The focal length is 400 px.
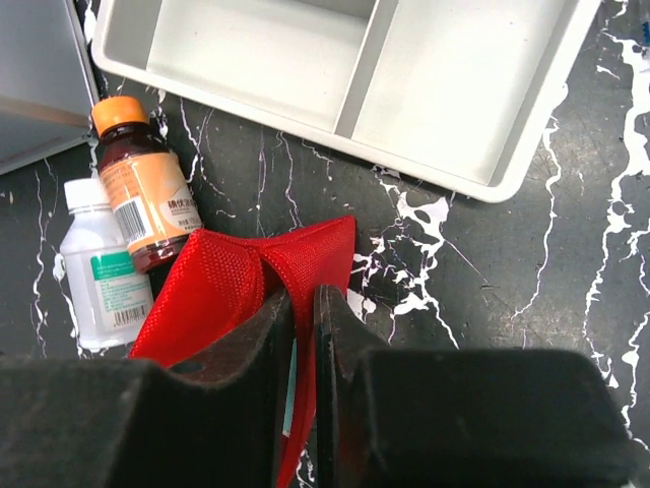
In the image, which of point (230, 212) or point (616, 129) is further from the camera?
point (230, 212)

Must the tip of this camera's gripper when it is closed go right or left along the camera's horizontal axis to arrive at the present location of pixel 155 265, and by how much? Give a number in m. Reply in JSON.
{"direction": "left", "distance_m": 0.085}

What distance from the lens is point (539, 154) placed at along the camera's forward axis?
0.656ft

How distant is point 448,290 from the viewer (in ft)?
0.720

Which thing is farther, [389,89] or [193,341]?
[389,89]

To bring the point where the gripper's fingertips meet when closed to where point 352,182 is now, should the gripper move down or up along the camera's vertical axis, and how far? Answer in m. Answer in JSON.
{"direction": "up", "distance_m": 0.053}

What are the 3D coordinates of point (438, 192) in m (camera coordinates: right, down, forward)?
(0.060, -0.030, 0.215)

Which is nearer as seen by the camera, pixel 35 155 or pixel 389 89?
pixel 389 89

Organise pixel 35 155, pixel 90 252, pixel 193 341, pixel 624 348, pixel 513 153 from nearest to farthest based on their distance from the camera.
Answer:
1. pixel 193 341
2. pixel 513 153
3. pixel 624 348
4. pixel 90 252
5. pixel 35 155

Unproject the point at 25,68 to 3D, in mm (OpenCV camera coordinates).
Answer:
(-161, -96, 212)

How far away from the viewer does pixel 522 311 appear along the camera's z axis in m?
0.211

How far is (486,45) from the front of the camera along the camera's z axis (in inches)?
7.82

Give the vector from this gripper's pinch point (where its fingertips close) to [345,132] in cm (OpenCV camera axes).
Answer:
(1.9, -7.7, 5.8)

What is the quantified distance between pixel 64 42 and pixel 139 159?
101 millimetres

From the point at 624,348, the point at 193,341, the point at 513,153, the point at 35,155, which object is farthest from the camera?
the point at 35,155

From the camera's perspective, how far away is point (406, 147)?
214 millimetres

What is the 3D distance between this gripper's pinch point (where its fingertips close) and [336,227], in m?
0.057

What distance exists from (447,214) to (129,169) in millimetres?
173

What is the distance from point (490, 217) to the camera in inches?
8.24

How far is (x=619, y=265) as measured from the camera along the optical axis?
19.7 cm

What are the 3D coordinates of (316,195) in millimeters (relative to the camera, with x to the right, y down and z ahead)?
(-5, -30, 232)

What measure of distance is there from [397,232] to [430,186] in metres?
0.030

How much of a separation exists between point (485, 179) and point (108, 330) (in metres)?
0.226

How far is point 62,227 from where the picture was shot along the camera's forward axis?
0.925 feet

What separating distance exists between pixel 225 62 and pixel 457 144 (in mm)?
142

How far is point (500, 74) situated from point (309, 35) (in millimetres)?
104

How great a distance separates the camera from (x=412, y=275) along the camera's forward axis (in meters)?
0.223
